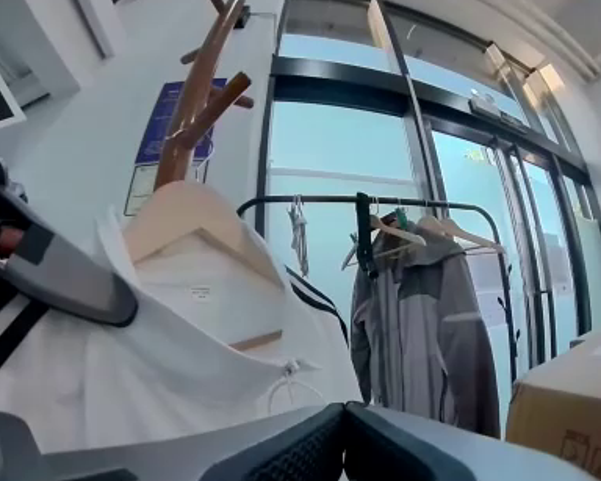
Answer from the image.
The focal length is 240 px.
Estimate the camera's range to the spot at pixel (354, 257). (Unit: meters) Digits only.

0.89

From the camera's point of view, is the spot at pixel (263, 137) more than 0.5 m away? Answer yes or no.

yes

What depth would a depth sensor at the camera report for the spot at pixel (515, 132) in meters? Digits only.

1.44

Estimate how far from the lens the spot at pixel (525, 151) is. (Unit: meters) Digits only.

1.46

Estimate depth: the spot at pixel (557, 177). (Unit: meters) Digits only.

1.44

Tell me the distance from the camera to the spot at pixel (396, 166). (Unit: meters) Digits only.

1.32

